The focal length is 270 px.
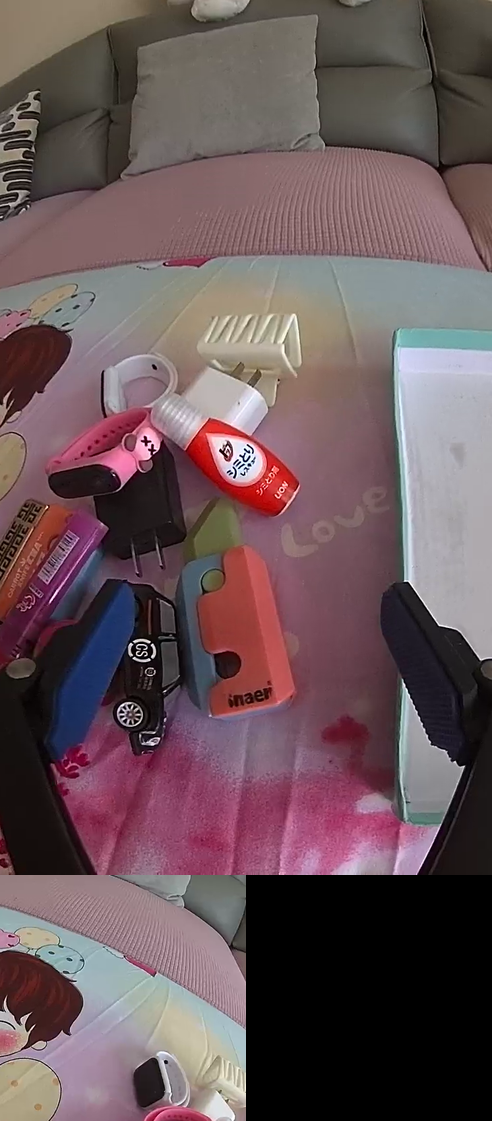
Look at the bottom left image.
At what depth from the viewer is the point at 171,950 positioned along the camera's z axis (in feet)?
1.595

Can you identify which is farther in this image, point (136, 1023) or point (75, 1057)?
point (136, 1023)

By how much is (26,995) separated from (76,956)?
103mm

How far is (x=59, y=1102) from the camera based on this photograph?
0.181 m

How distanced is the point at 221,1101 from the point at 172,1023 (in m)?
0.111

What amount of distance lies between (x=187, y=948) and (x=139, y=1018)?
0.289 m

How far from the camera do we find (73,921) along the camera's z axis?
1.415 feet

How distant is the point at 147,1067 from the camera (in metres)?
0.218

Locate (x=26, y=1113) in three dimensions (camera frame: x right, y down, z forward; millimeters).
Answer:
(-65, 80, 164)

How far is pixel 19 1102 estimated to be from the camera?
16.7 centimetres

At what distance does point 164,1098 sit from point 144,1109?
0.023 metres

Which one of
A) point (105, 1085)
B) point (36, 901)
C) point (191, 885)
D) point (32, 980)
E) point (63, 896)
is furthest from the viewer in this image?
point (191, 885)

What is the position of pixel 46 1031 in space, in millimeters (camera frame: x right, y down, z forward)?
(-65, 28, 221)

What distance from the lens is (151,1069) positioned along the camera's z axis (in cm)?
21.4

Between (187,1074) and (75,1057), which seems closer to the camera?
(75,1057)

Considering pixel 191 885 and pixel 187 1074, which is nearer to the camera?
pixel 187 1074

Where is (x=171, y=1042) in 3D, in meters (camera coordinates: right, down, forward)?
(0.052, 0.045, 0.284)

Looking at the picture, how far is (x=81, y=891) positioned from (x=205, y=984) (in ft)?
0.990

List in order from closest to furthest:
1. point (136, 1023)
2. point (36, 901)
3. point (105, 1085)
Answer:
1. point (105, 1085)
2. point (136, 1023)
3. point (36, 901)

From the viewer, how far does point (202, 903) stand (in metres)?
0.848

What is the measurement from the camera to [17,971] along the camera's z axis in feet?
0.856

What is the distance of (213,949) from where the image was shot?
61.2cm

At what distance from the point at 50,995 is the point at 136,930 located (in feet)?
0.918
